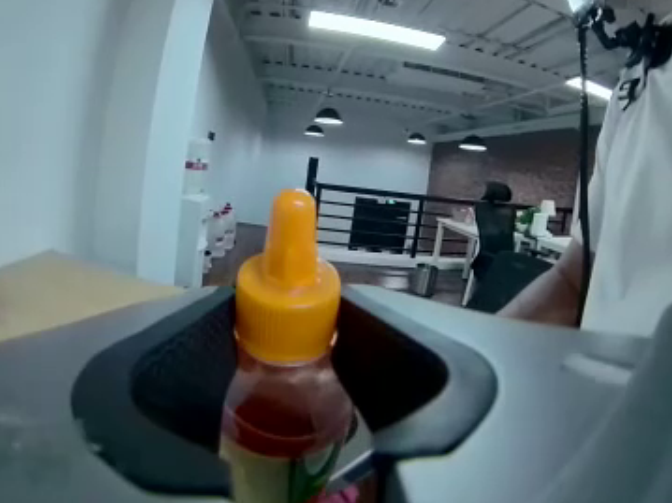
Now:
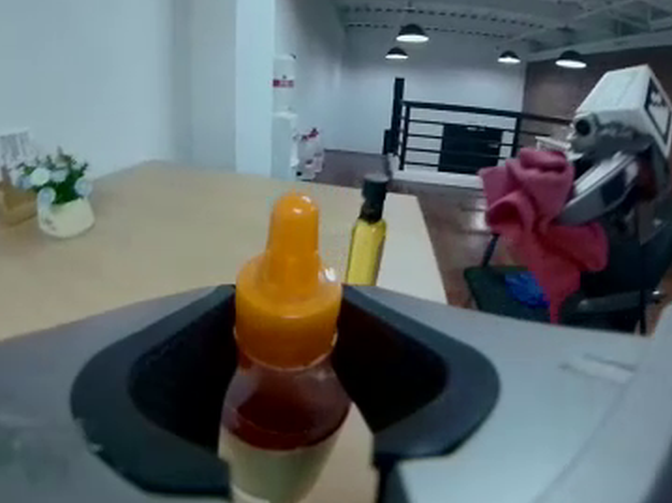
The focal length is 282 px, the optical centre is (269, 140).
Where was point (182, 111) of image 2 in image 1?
[87, 197]
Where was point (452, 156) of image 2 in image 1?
[361, 235]
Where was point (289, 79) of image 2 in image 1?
[203, 162]
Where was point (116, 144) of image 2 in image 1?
[14, 235]
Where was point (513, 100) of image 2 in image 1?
[419, 178]
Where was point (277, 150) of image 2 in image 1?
[184, 235]
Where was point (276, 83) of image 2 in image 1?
[189, 165]
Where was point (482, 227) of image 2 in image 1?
hidden
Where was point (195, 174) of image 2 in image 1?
[93, 276]
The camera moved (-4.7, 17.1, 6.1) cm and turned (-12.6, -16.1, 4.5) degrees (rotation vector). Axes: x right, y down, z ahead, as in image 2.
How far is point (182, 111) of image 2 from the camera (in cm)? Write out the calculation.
Same point in image 1: (87, 197)
Lens distortion: too large to triangulate
Depth: about 129.8 cm
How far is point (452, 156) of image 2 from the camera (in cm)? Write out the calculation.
Same point in image 1: (361, 235)
Lens distortion: too large to triangulate
Depth: about 383.0 cm
